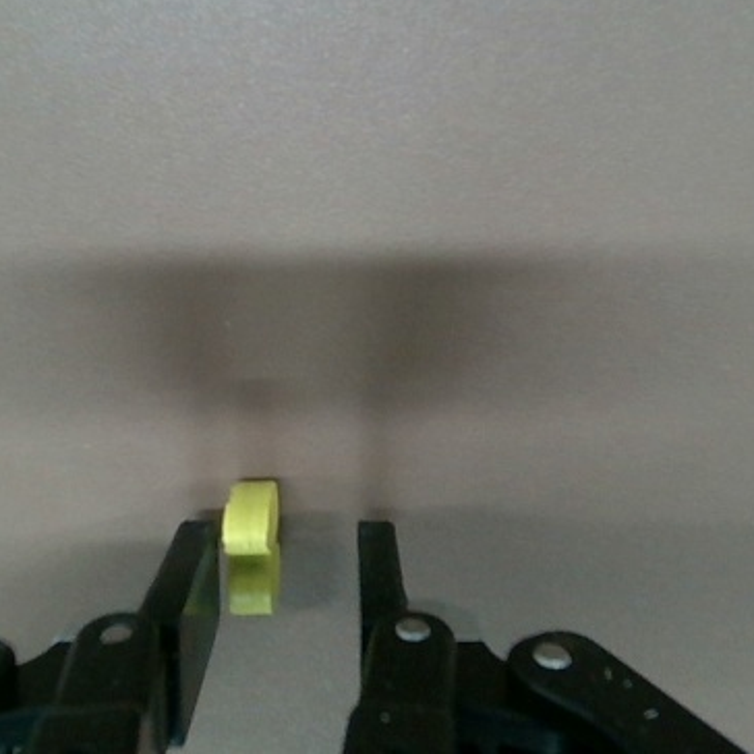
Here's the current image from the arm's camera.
(1) I'd like the distance from the camera to the small yellow letter. I need it in meters. Reply in plain English.
Solution: The small yellow letter lies at roughly 0.152 m from the camera.
(2) What left-right and up-down translation of the end effector aligns it with the small yellow letter, leaving depth alone, in meters? Reply in plain English.
Solution: To face the small yellow letter head-on, the hand should translate 0.005 m to the left and 0.015 m up.
